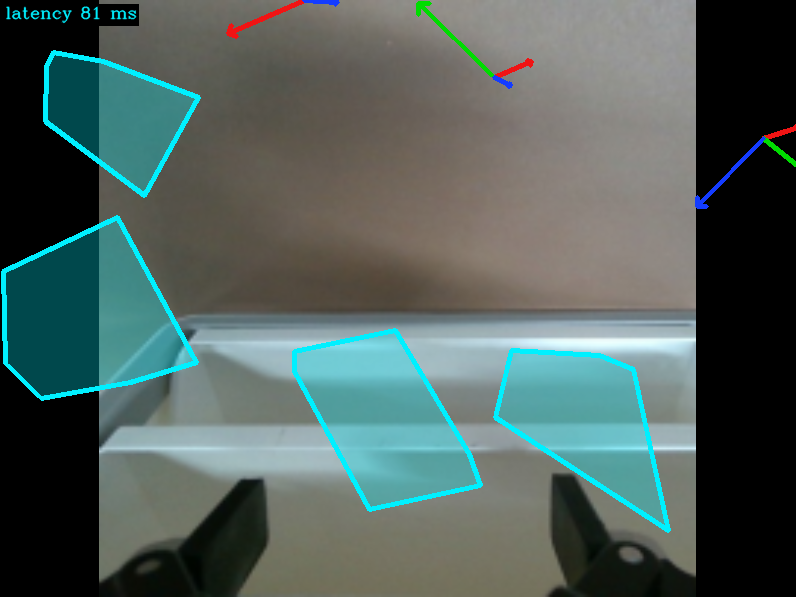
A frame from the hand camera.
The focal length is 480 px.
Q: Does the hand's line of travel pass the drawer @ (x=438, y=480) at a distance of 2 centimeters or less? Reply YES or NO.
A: YES
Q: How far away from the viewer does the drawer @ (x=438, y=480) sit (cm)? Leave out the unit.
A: 17.7
